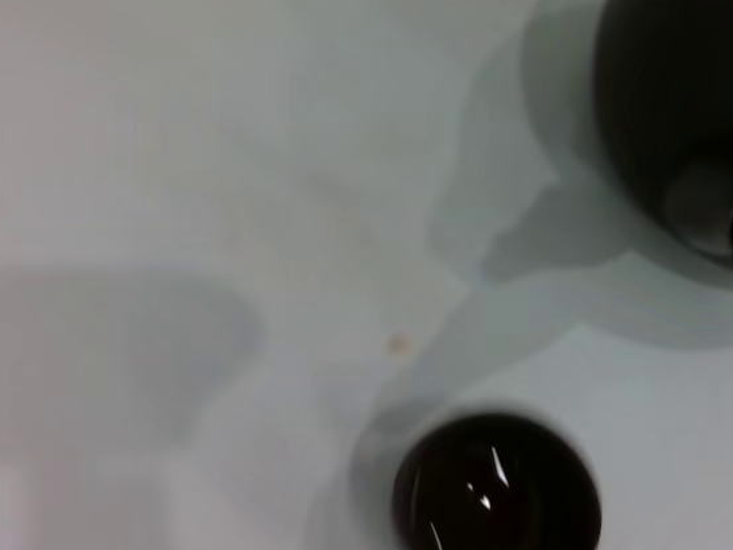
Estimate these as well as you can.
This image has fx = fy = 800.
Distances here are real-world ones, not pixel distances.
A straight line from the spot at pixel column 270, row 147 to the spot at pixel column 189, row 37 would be 4.7 centimeters long.
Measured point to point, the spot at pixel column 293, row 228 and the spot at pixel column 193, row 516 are 8.8 centimeters apart.
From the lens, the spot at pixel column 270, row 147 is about 25.4 centimeters away.
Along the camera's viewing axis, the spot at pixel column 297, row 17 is 27.3 centimeters out.
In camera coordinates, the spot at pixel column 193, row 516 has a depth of 21.1 centimeters.
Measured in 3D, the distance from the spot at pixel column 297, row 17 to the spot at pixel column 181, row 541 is 17.1 centimeters.
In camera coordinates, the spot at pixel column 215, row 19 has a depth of 26.8 centimeters.
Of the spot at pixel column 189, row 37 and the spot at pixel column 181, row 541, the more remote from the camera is the spot at pixel column 189, row 37.
